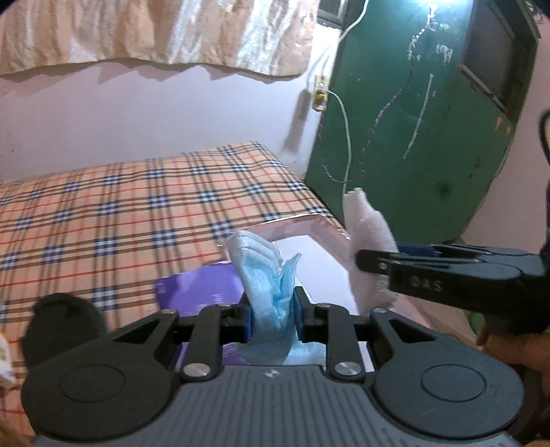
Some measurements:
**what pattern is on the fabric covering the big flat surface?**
plaid

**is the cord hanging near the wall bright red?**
no, it's white

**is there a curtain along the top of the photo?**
yes, there is

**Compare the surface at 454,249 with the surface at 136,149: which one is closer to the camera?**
surface at 454,249

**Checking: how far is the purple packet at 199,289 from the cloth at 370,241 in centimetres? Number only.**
16.2

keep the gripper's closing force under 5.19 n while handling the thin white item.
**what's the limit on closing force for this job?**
the closing force has to stay under 5.19 n.

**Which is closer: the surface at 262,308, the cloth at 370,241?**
surface at 262,308

